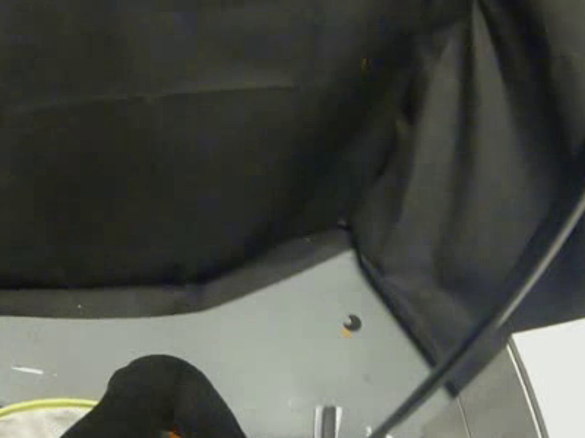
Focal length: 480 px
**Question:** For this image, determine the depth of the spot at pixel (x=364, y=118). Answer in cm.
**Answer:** About 99.9 cm.

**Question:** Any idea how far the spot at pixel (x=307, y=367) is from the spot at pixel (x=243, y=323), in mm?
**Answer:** About 198 mm.

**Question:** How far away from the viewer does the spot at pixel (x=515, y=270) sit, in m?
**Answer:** About 0.286 m.

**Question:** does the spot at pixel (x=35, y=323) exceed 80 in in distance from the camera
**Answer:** No.

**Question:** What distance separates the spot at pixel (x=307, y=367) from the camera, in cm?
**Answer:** About 102.2 cm.

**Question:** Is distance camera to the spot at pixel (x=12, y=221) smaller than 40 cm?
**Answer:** No.

